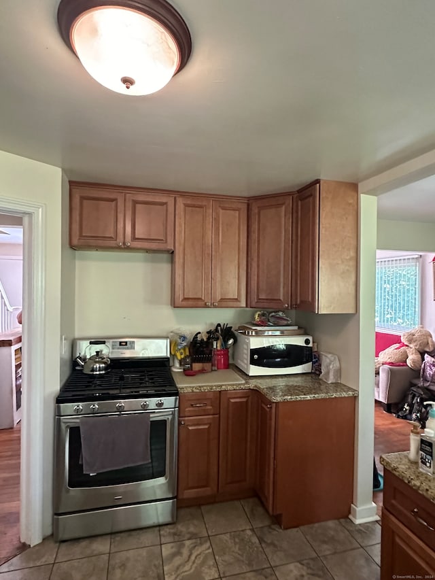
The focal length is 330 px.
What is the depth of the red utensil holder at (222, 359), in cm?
283.4
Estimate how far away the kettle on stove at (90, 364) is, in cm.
246.5
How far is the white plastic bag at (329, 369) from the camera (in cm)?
249.4
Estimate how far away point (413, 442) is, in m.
1.42
